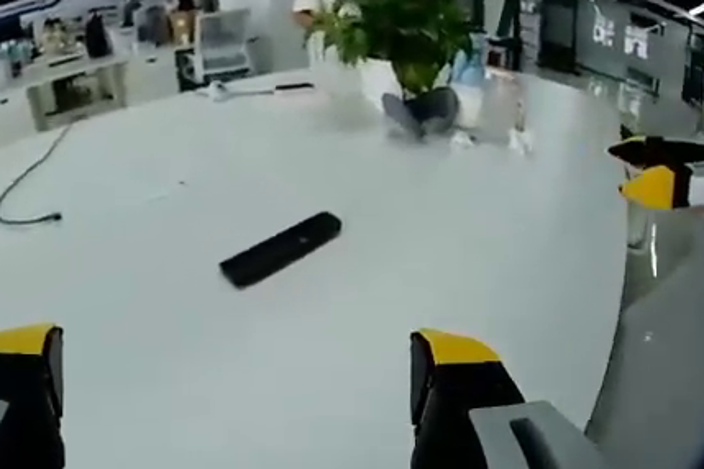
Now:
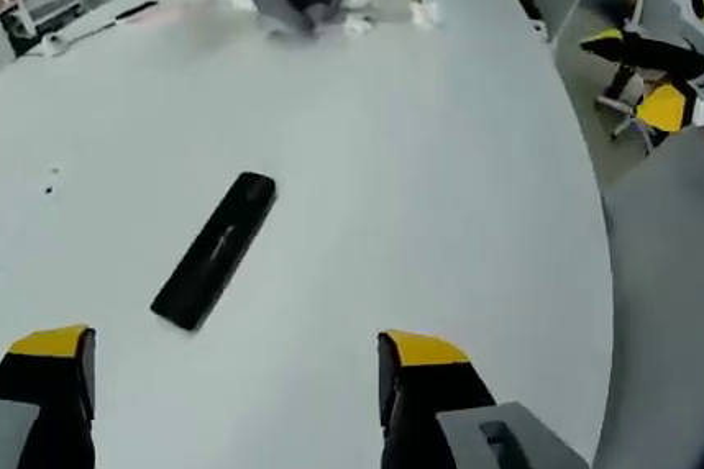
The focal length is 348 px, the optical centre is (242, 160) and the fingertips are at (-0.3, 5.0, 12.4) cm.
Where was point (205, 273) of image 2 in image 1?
[272, 257]
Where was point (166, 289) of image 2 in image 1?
[238, 257]
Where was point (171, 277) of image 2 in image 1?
[245, 252]
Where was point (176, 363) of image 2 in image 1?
[224, 307]
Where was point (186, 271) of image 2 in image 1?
[259, 251]
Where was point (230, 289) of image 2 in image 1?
[283, 274]
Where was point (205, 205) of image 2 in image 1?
[290, 224]
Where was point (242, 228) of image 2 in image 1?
[309, 242]
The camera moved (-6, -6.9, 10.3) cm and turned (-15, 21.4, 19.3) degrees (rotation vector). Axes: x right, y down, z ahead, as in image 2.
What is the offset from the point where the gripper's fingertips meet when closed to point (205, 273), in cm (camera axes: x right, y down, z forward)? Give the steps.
Same point in image 1: (272, 257)
Lens distortion: small
Corrected for the turn = (272, 257) rotated by (15, -21.4, -19.3) degrees = (158, 172)
Shift in y = 172 - 273 = -101 px
Pixels from centre = 172 - 160 = 12 px
Depth = (focal length * move down - pixels from centre * move ahead) / shift = (348 * (-6.9) - 12 * 10.3) / (-101) = (-2401.2 - 123.6) / (-101) = -2524.8 / (-101) = 25.0 cm
Right of the camera: about -2.8 cm
Down from the camera: about 8.4 cm
Offset = (right, down, depth) - fingertips = (-2.8, 8.4, 25.0) - (-0.3, 5.0, 12.4) = (-2.5, 3.4, 12.6) cm
Would the fingertips close on that exact spot? no
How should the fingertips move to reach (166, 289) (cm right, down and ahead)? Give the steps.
Same point in image 1: (238, 257)
Lens distortion: small
Corrected for the turn = (238, 257) rotated by (15, -21.4, -19.3) degrees = (125, 185)
Shift in y = 185 - 289 = -104 px
Pixels from centre = 185 - 160 = 25 px
Depth = (focal length * move down - pixels from centre * move ahead) / shift = (348 * (-6.9) - 25 * 10.3) / (-104) = (-2401.2 - 257.5) / (-104) = -2658.7 / (-104) = 25.6 cm
Right of the camera: about -6.0 cm
Down from the camera: about 10.1 cm
Offset = (right, down, depth) - fingertips = (-6.0, 10.1, 25.6) - (-0.3, 5.0, 12.4) = (-5.7, 5.1, 13.2) cm
Would the fingertips close on that exact spot? no
